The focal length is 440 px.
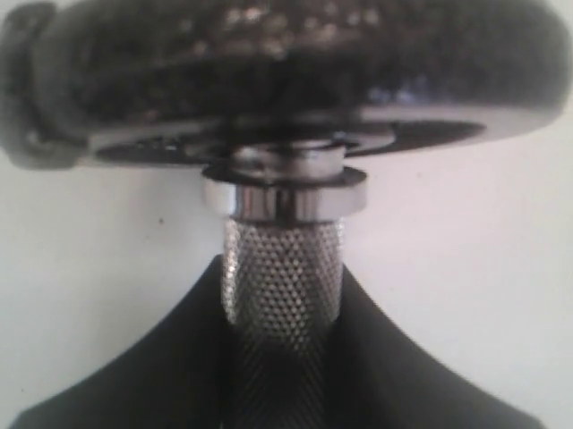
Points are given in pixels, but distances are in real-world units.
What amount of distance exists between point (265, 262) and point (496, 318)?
0.165 m

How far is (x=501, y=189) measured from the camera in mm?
196

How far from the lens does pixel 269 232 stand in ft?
0.261

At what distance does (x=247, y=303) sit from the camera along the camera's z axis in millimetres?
82

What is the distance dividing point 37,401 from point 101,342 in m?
0.025

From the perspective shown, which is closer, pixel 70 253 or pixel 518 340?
pixel 70 253

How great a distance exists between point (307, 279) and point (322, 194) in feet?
0.053

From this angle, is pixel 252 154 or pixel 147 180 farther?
pixel 147 180

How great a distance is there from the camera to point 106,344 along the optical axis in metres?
0.142

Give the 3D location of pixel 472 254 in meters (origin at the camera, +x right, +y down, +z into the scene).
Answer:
(0.082, 0.026, 0.195)

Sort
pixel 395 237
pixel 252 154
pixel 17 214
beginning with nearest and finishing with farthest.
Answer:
1. pixel 252 154
2. pixel 17 214
3. pixel 395 237

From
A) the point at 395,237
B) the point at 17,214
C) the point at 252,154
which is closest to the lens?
the point at 252,154

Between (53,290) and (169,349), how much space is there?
7.9 cm

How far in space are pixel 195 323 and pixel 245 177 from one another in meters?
0.029

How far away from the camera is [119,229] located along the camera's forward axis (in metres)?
0.139

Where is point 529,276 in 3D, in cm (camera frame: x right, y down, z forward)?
(11.4, 3.8, 20.9)

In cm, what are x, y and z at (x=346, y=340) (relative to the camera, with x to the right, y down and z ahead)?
(1.2, 2.8, 8.4)

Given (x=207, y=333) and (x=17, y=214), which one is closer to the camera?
(x=207, y=333)

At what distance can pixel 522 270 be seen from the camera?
0.678 ft

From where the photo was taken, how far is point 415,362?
0.075m

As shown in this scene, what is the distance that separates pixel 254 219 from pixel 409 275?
0.123 m

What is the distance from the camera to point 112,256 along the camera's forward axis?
0.139m

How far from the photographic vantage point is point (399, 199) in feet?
0.582
